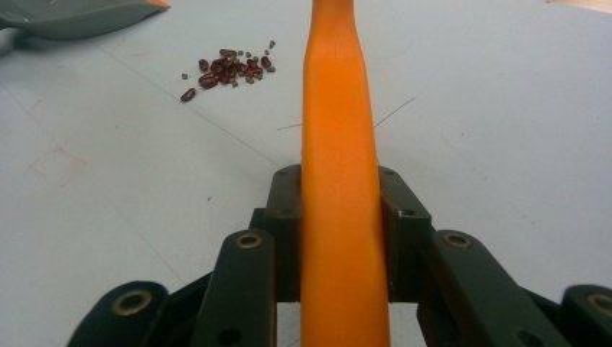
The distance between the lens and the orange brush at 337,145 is 9.2 centimeters.
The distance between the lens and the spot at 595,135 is 20.6 centimeters.
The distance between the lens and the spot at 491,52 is 26.5 centimeters.
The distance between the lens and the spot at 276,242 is 7.6 centimeters.
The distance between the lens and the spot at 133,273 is 18.1 centimeters.
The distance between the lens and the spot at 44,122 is 26.8 centimeters.
